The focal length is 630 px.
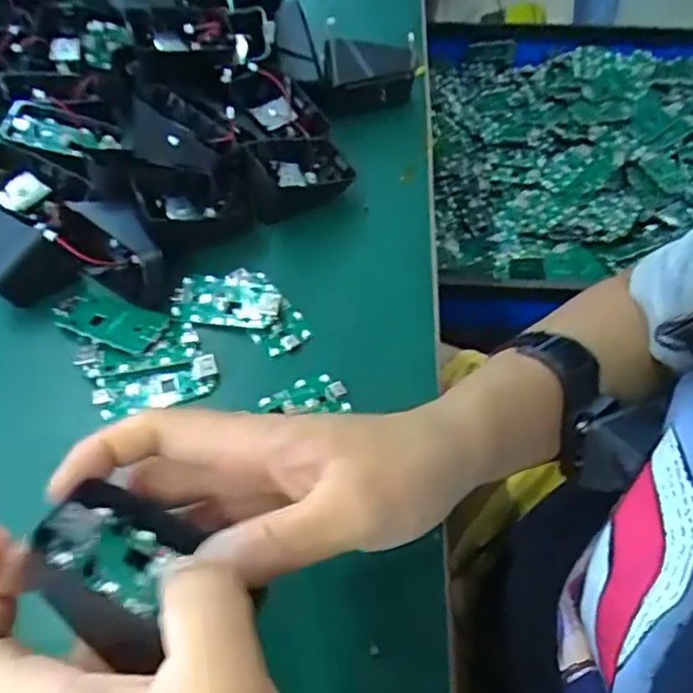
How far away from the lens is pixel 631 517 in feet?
0.856

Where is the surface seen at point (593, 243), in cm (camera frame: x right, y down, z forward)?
(25.1, -10.4, 63.9)

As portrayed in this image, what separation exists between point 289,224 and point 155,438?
221 millimetres

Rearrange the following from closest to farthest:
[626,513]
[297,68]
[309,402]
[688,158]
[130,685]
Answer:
[130,685], [626,513], [309,402], [297,68], [688,158]

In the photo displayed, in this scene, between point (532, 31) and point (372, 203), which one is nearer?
point (372, 203)

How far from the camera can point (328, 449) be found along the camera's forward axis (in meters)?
0.214

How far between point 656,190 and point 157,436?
64.1cm

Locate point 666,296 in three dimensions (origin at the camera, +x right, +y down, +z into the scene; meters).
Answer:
(0.169, -0.026, 0.333)

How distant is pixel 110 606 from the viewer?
173 millimetres

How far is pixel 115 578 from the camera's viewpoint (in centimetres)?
18.5

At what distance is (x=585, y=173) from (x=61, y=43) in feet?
1.729

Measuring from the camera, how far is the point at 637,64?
2.607 ft

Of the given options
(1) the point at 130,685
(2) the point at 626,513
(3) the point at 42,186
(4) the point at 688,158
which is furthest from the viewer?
(4) the point at 688,158

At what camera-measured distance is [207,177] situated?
393mm

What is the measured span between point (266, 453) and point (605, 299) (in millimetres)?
241

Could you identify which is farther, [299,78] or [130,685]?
[299,78]

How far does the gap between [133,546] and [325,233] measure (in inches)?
9.91

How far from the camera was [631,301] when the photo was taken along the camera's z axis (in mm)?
353

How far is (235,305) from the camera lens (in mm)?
364

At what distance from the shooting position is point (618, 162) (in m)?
0.697

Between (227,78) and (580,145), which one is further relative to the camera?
(580,145)

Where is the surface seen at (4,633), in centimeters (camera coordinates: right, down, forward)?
(-10.6, 8.9, 19.6)

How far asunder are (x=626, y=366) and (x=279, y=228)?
22.0cm
